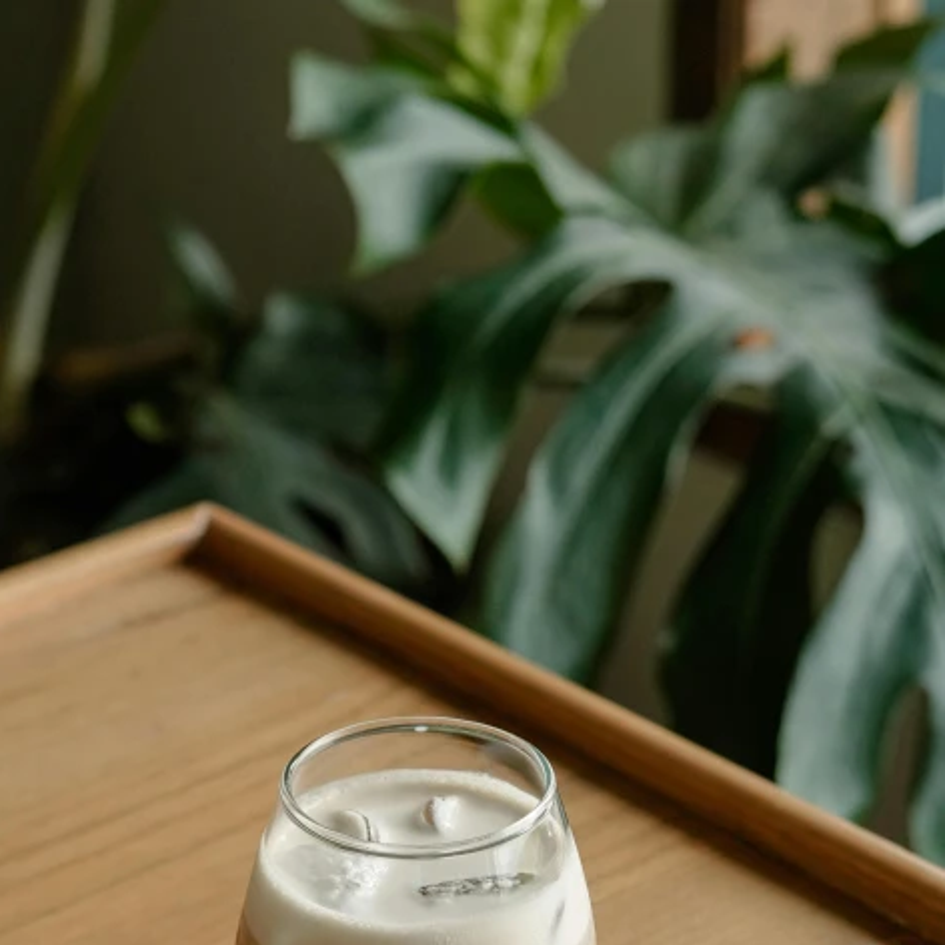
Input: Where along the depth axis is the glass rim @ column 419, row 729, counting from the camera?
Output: 718 mm
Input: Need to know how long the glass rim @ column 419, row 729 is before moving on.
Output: 65 mm
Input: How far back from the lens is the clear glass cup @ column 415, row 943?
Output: 651 mm
